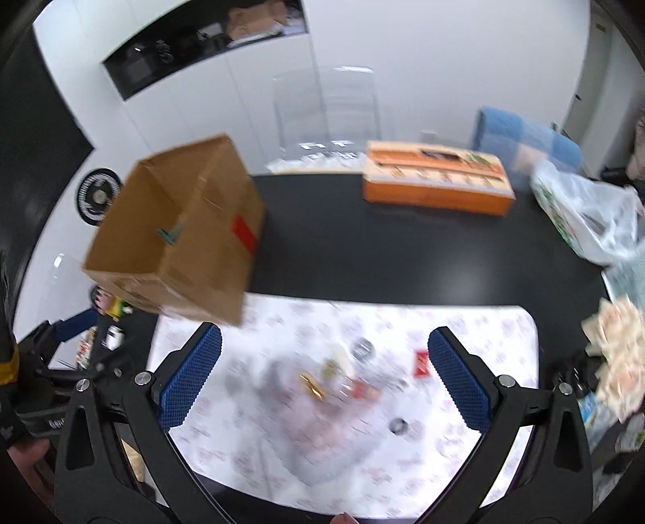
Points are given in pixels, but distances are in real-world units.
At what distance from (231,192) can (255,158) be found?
1216 millimetres

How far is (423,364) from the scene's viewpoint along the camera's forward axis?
0.356 metres

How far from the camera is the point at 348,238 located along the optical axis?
1.624ft

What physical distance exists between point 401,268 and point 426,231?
0.334 feet

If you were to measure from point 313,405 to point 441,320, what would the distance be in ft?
0.852

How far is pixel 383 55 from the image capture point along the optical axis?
2.646 feet

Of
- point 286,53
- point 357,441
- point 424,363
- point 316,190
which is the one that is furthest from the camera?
point 286,53

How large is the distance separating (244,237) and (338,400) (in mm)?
338

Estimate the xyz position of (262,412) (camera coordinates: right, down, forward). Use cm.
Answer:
(-10.4, 26.5, 35.1)

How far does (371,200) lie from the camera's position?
0.530 meters

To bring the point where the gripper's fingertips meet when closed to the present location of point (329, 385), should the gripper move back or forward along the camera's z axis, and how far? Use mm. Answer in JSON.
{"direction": "forward", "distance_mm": 235}

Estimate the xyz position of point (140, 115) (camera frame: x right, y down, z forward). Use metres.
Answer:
(-1.239, -0.953, 1.119)

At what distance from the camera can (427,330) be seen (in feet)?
1.258

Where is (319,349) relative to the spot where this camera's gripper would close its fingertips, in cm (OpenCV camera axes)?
(-0.9, 12.0, 26.8)

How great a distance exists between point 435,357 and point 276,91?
116.7 centimetres

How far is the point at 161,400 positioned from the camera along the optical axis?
0.198ft

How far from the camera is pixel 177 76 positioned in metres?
0.929

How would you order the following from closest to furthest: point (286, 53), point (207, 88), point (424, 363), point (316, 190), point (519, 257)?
1. point (424, 363)
2. point (519, 257)
3. point (316, 190)
4. point (286, 53)
5. point (207, 88)

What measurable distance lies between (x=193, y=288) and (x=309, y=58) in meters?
1.131

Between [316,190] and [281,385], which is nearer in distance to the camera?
[281,385]

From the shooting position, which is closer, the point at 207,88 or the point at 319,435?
the point at 319,435

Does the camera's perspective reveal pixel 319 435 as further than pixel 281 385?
No

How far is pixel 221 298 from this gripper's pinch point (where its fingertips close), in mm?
299

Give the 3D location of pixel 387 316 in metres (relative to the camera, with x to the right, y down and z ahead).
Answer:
(0.109, 0.103, 0.407)

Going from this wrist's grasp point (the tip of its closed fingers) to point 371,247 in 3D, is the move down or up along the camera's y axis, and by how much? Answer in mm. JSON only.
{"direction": "up", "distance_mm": 54}

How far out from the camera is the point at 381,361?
0.371 m

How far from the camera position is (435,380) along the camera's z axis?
339 mm
